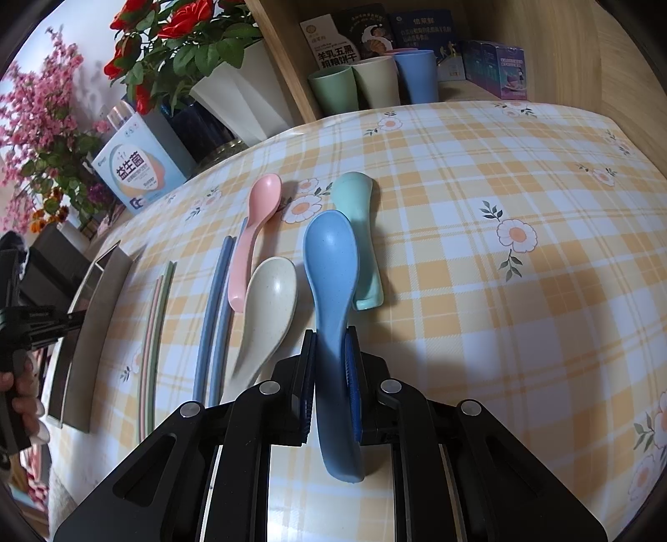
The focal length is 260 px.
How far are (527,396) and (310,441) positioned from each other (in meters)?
0.11

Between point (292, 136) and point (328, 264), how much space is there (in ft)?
0.94

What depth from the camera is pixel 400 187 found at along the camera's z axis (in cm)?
20.1

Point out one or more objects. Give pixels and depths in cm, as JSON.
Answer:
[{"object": "tabletop", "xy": [521, 333], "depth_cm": 10.4}, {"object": "cream spoon", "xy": [269, 308], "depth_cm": 15.3}, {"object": "blue spoon", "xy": [332, 267], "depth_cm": 14.2}]

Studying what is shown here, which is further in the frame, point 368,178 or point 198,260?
point 198,260

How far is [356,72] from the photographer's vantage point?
0.31 metres

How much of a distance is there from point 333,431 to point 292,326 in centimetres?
7.5

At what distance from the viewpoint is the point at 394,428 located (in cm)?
6.3

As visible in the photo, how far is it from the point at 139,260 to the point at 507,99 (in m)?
0.70

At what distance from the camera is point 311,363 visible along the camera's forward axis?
94mm

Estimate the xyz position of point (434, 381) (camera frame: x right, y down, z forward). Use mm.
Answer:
(50, 50, 109)

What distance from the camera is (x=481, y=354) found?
0.11m

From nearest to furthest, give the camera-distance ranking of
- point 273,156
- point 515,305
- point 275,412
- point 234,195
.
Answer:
point 275,412
point 515,305
point 234,195
point 273,156

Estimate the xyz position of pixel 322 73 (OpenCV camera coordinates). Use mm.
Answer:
(-10, -331, 324)

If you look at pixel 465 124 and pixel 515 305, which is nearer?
pixel 515 305

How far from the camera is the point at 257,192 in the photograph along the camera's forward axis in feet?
0.80

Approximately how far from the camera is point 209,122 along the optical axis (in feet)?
1.77

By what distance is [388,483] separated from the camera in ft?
0.28
